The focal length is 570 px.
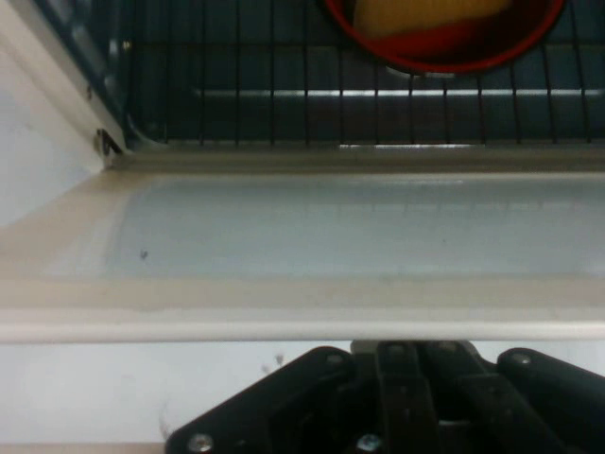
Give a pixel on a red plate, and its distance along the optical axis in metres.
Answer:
(454, 56), 0.380 metres

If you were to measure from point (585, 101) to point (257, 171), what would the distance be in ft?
0.73

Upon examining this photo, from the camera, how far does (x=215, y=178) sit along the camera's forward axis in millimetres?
373

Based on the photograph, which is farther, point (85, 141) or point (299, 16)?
point (299, 16)

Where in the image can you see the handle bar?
(237, 329)

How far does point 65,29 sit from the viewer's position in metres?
0.27

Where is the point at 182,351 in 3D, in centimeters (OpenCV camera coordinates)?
(-8.2, 8.5, 39.0)

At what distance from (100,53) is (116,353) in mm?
195

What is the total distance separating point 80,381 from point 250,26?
26.6 centimetres

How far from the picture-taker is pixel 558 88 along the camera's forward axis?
38.7cm

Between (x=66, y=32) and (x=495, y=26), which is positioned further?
(x=495, y=26)

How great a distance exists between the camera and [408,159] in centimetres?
37.9

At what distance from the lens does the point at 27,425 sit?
378 millimetres

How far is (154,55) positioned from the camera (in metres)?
0.38

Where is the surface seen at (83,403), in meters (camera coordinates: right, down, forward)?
(-0.145, 0.117, 0.381)

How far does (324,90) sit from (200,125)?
0.282ft

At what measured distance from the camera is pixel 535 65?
1.286 feet

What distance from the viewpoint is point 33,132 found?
0.42 metres

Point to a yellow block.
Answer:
(416, 12)
